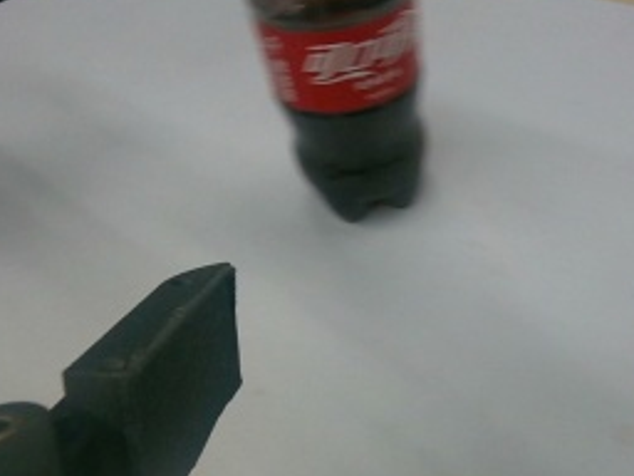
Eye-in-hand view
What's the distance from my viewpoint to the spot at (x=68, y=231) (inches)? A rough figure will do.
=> approx. 11 in
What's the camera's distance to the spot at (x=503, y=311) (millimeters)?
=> approx. 204 mm
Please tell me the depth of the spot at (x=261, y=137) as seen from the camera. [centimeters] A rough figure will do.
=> approx. 31 cm
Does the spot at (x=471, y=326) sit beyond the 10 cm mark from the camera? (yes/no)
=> yes
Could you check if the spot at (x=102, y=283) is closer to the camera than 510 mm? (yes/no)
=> yes
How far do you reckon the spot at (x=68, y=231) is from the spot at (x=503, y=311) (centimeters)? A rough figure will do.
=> approx. 22 cm
